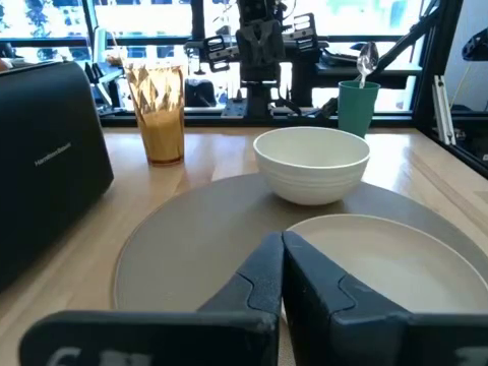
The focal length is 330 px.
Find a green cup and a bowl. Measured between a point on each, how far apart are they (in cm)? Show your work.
Green cup: at (357, 100), depth ≈ 64.7 cm
Bowl: at (311, 158), depth ≈ 50.5 cm
Offset across the image ≈ 17.3 cm
Depth offset = 64.7 − 50.5 = 14.2 cm
Distance = √(offset across the image² + depth offset²) = √(17.3² + 14.2²) = 22.4 cm
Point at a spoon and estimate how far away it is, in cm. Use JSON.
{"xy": [368, 59], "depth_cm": 67.4}
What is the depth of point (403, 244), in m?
0.361
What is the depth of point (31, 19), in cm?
316.1
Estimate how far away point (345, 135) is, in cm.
47.4
